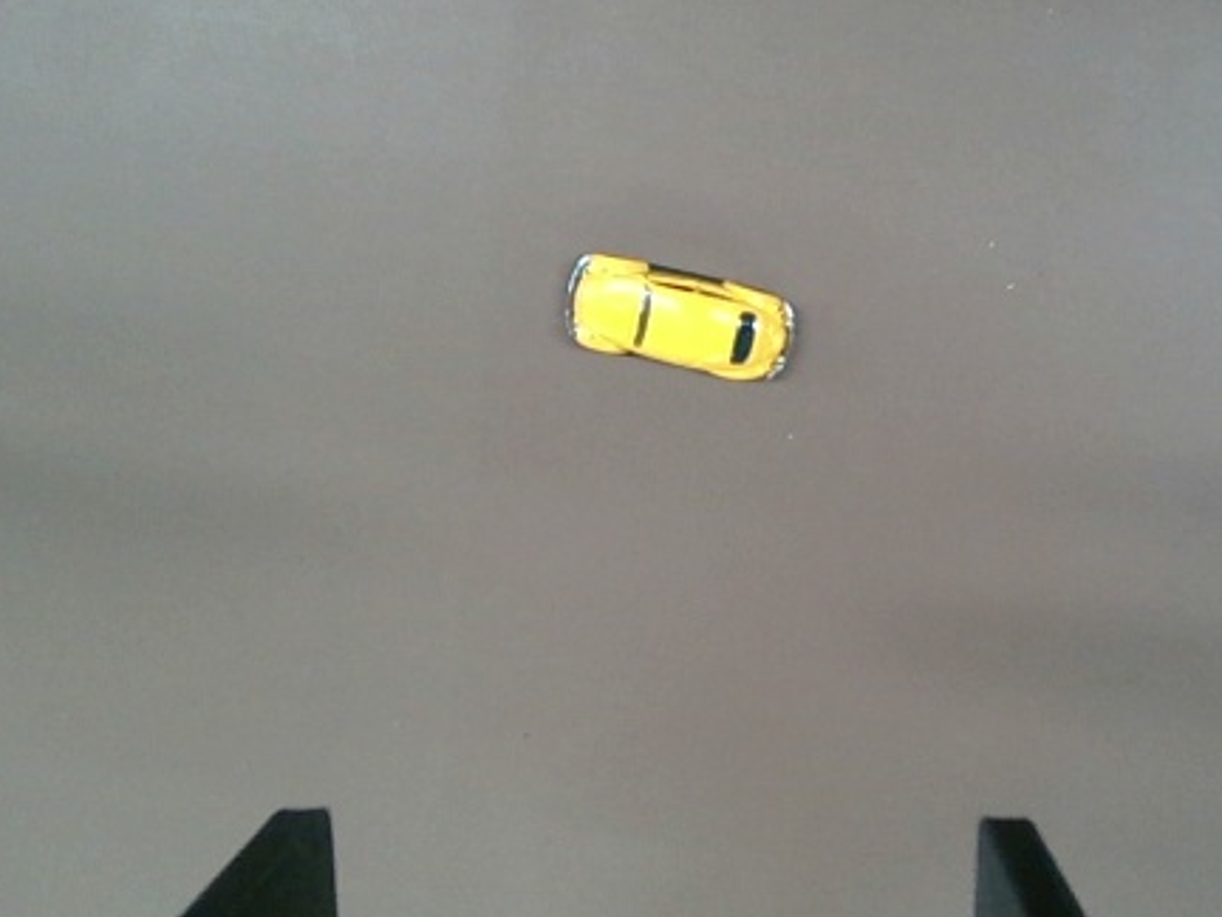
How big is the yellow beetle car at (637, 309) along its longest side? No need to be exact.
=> About 11 centimetres
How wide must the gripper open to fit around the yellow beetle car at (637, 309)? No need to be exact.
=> About 5 centimetres
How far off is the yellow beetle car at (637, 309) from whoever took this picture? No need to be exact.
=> About 53 centimetres
